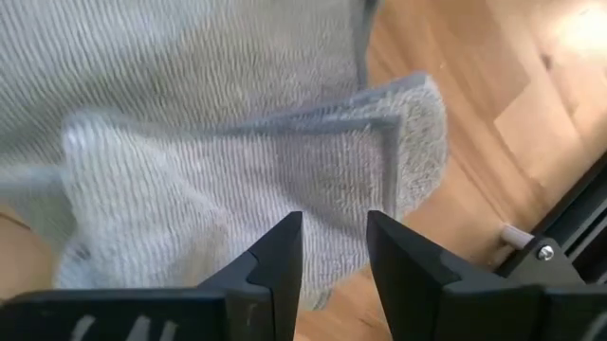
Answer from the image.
I'm the arm. In my wrist camera, how far is the grey towel near (x=333, y=227) above or below where I'm pointing?
Answer: Jog 2 cm down.
Along the gripper's pointing direction, how far is the fingertip plane from the grey towel near (x=333, y=227)?
Answer: 3 cm in the pointing direction.
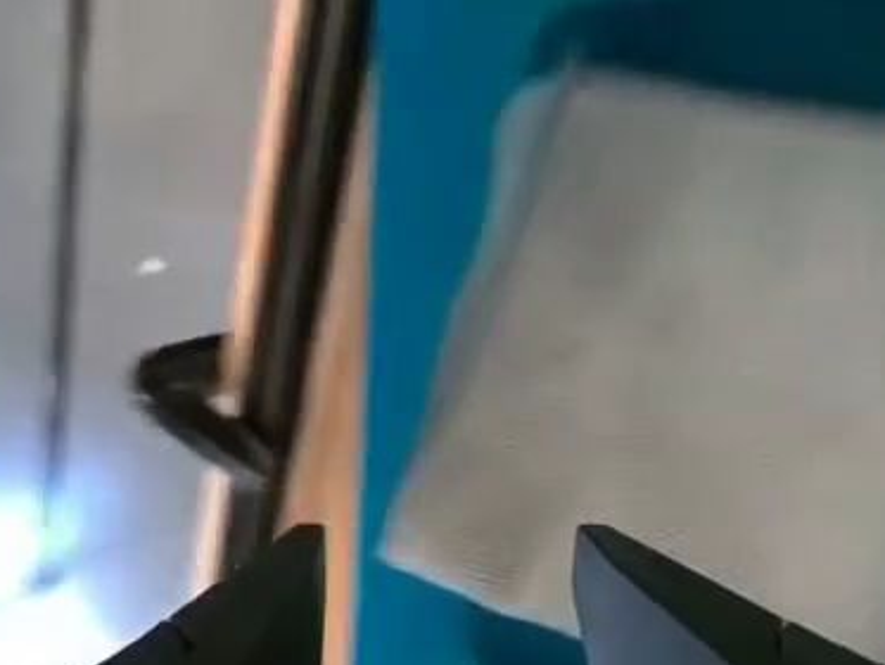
Along the gripper's pointing direction, how far is the fingertip plane from the grey folded towel near (x=765, y=402)?
Answer: 10 cm in the pointing direction.
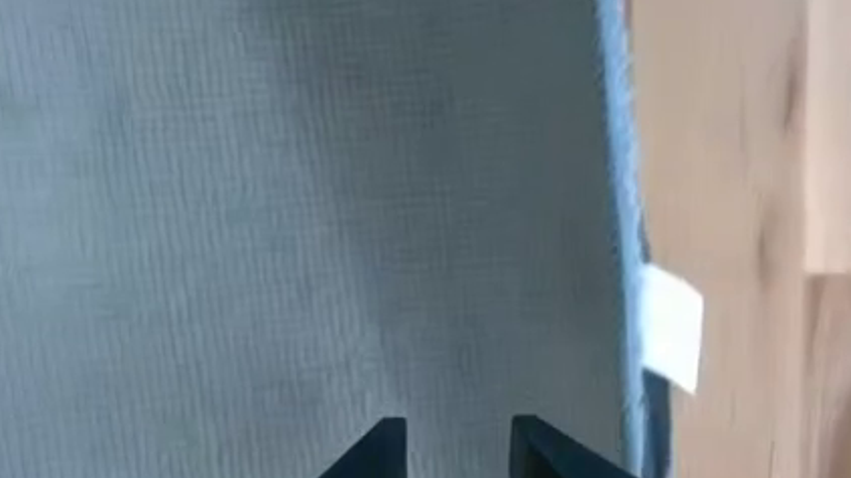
Along the gripper's pointing direction, how far is the fingertip plane from the small white label near (x=670, y=327)?
Answer: 4 cm in the pointing direction.
